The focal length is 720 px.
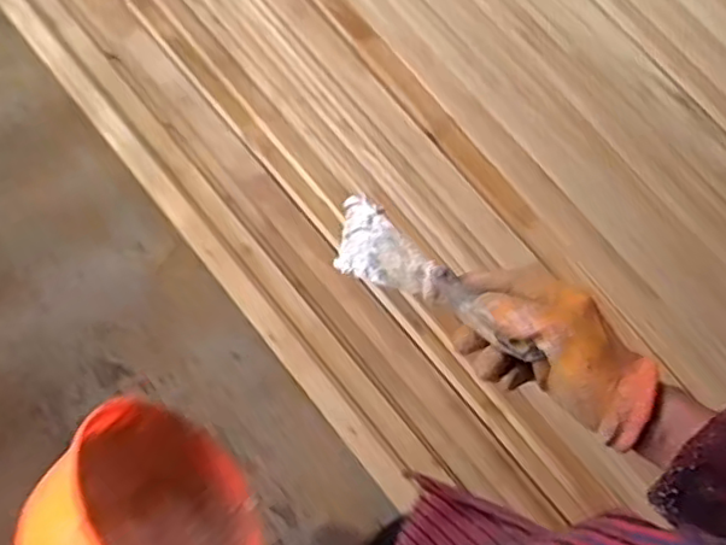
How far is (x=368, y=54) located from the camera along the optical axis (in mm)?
1422

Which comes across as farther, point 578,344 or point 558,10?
point 558,10

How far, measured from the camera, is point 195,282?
1525 mm

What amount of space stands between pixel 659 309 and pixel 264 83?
894mm

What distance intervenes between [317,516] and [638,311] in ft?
2.307

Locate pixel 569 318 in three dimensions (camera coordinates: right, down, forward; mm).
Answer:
(143, 32, 498)

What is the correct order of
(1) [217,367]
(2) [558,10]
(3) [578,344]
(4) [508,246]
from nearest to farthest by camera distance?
1. (3) [578,344]
2. (2) [558,10]
3. (4) [508,246]
4. (1) [217,367]

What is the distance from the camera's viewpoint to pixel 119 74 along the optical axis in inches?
62.60

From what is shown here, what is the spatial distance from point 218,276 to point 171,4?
613 millimetres

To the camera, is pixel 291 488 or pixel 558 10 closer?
pixel 558 10

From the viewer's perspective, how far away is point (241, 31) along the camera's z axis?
150.7 centimetres

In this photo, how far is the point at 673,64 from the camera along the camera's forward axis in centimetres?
92.3

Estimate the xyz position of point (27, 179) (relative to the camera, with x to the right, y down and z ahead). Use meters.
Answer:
(-0.719, -0.200, 1.547)

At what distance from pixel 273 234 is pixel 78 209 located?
16.72 inches

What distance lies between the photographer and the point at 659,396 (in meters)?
0.493

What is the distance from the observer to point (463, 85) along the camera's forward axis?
1.303 m

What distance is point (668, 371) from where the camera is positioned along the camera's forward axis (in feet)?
4.272

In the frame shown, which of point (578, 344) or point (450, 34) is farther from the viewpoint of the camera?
point (450, 34)

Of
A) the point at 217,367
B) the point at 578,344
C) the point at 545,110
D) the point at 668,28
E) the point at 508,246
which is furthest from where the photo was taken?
the point at 217,367

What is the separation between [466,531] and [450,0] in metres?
0.848

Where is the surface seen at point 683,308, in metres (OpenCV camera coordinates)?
(0.524, 0.058, 1.183)

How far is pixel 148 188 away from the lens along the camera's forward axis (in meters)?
1.536

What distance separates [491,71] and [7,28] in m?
1.140
